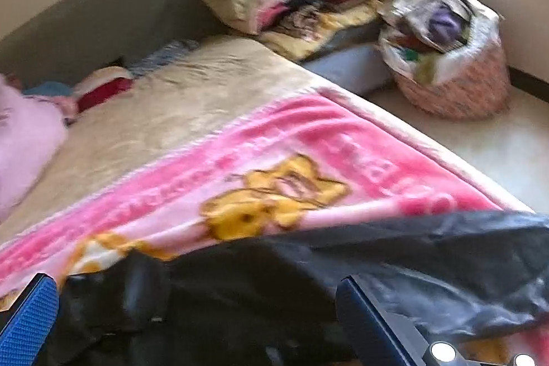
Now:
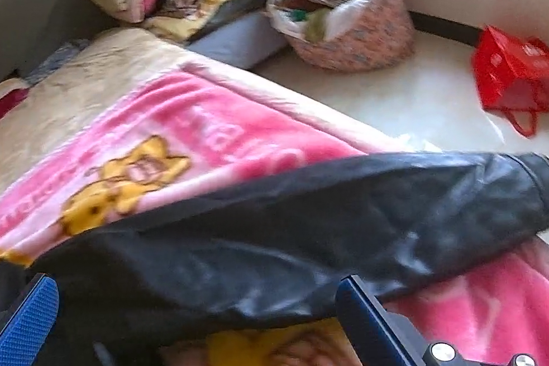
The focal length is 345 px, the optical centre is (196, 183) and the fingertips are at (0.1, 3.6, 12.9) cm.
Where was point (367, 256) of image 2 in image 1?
[508, 293]
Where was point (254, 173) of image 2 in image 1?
[415, 210]
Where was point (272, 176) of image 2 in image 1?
[433, 216]
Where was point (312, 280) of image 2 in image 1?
[470, 309]
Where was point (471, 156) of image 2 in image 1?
out of view
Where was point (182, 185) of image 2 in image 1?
[344, 210]
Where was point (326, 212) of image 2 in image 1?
[481, 254]
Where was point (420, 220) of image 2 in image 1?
[545, 270]
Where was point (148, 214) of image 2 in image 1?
[315, 232]
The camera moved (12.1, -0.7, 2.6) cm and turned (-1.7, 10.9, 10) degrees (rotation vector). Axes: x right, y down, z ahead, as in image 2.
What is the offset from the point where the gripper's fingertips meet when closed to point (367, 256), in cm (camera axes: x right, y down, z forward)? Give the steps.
Same point in image 1: (508, 293)
Lens distortion: too large to triangulate
Estimated depth ≈ 21.5 cm
Right of the camera ≈ 11.9 cm
Down from the camera ≈ 5.1 cm
From the fingertips = (right, down, depth) − fingertips = (11.9, 5.1, 21.5) − (0.1, 3.6, 12.9) = (11.8, 1.5, 8.6) cm
If I closed now, would that point be between the fingertips? no
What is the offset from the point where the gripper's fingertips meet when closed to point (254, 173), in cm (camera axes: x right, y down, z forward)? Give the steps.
Same point in image 1: (415, 210)
Lens distortion: too large to triangulate
Estimated depth ≈ 35.1 cm
Right of the camera = (x − centre x) × depth ÷ focal length = (254 − 196) × 35.1 ÷ 345 = 5.9 cm
Down from the camera = (y − centre y) × depth ÷ focal length = (173 − 183) × 35.1 ÷ 345 = -1.0 cm
From the fingertips = (right, down, depth) − fingertips = (5.9, -1.0, 35.1) − (0.1, 3.6, 12.9) = (5.8, -4.6, 22.2) cm
If I closed now, would that point be between the fingertips? no
